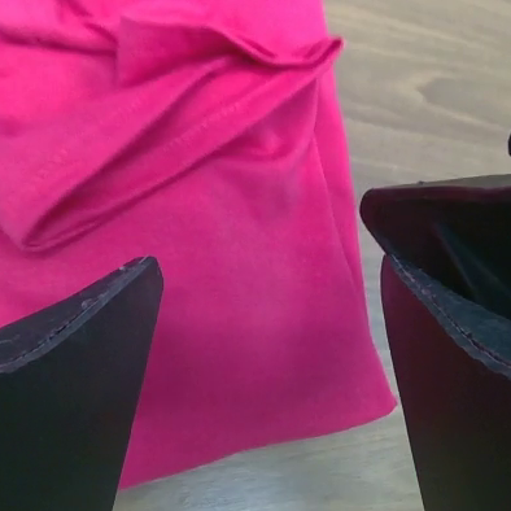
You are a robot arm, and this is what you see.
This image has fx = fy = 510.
**Are the gripper and the pink cloth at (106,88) aligned to within 1 in? Return a boolean.**
false

**How far is the pink cloth beyond where the jaws currently end, along the gripper axis (inches)?**
Something like 3.9 in.

